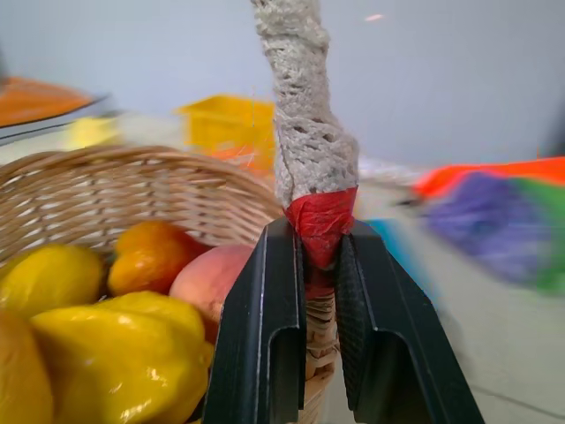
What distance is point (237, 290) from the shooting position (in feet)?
0.220

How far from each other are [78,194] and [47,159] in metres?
0.029

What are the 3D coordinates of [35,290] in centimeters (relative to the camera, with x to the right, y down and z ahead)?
(-13.6, 4.4, 19.3)

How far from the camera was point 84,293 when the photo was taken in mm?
204

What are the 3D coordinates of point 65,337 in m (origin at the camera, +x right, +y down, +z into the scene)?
(-0.086, 0.051, 0.139)

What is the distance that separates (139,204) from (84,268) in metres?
0.058

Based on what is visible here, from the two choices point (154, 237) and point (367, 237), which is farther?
point (154, 237)

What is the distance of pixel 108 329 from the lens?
0.142 meters

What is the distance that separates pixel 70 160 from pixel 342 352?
0.220 meters

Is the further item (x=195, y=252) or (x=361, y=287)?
(x=195, y=252)

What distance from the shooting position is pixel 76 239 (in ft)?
0.782

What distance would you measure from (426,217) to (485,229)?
0.188 ft

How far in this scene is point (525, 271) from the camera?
311 millimetres

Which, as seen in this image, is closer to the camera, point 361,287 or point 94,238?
point 361,287

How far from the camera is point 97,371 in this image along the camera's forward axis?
13.3 cm

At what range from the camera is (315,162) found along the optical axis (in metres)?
0.079

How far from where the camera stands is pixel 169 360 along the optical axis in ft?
0.450

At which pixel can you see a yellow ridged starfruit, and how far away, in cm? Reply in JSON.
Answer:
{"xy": [115, 344], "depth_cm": 13.8}
